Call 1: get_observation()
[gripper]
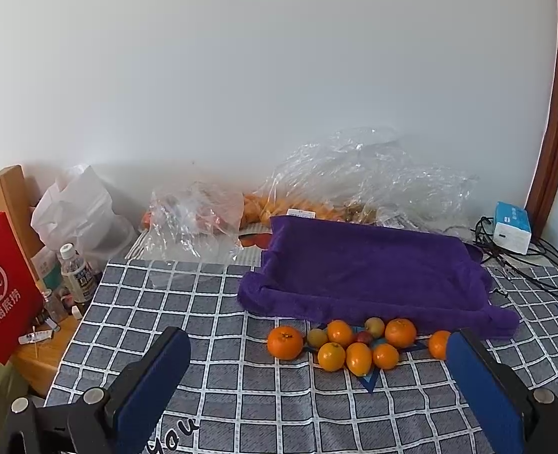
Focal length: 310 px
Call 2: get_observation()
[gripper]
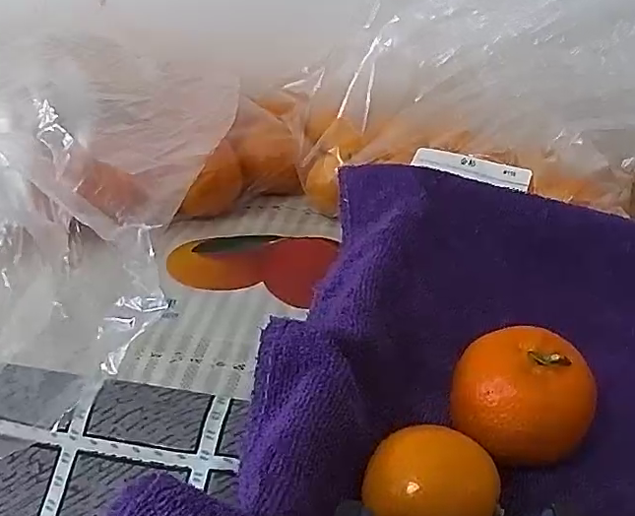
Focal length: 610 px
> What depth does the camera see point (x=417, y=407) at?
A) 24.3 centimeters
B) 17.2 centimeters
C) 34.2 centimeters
B)
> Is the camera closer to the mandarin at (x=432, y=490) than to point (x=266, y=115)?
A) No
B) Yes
B)
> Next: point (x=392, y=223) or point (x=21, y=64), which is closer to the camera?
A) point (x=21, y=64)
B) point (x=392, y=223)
B)
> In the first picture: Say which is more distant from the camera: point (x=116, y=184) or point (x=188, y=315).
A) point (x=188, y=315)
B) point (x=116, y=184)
B)
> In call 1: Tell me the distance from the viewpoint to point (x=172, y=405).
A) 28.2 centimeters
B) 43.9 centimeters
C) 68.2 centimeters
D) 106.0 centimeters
A)
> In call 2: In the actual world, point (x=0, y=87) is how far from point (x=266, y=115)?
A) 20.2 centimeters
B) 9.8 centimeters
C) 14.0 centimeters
C)
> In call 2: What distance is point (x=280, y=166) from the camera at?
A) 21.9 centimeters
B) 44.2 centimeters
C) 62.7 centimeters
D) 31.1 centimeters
D)
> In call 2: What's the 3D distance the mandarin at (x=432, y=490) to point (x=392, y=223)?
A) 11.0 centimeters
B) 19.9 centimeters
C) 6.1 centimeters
A)
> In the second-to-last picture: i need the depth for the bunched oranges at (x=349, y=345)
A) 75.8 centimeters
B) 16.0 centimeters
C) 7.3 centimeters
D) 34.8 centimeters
D)
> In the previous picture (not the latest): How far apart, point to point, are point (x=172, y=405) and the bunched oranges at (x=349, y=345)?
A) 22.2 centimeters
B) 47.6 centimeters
A)
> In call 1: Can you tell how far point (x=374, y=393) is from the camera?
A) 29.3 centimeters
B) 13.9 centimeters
A)
